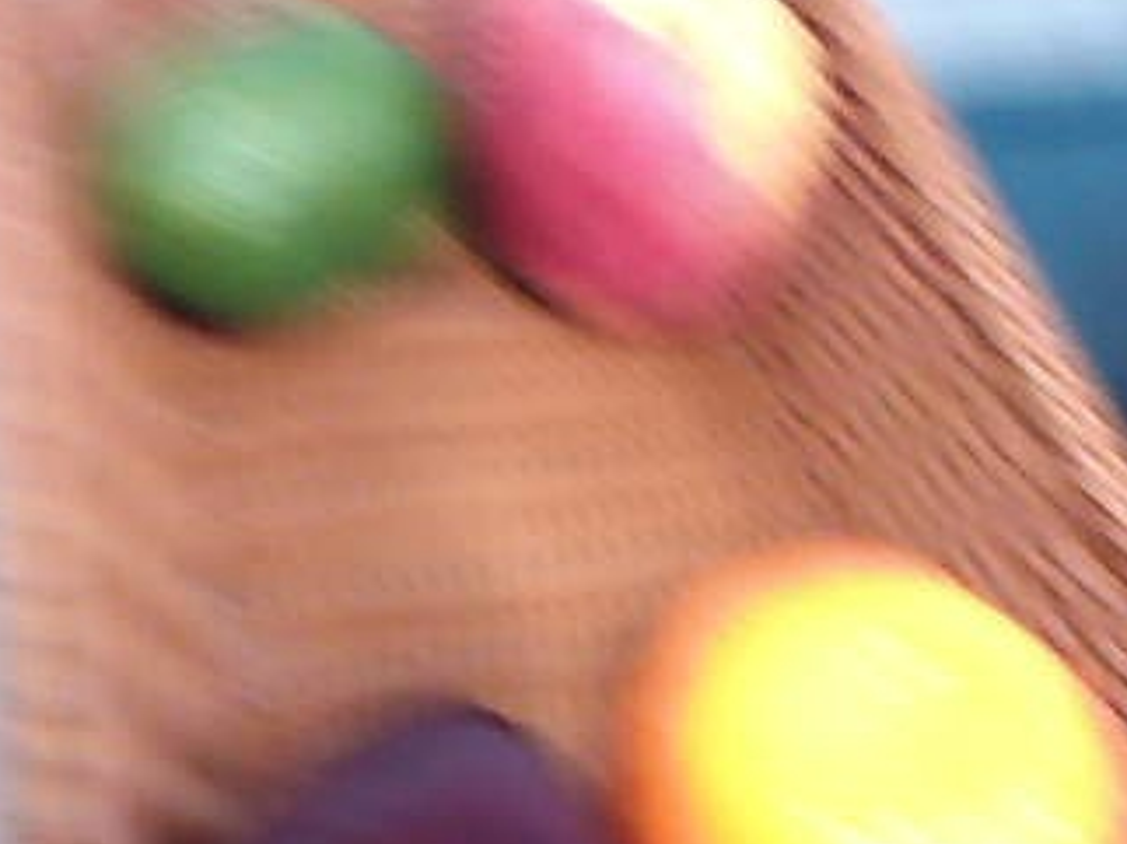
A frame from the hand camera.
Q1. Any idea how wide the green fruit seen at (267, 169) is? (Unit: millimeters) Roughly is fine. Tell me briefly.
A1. Just about 73 millimeters.

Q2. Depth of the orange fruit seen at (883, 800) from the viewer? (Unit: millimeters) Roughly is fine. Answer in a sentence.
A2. I'd say 235 millimeters.

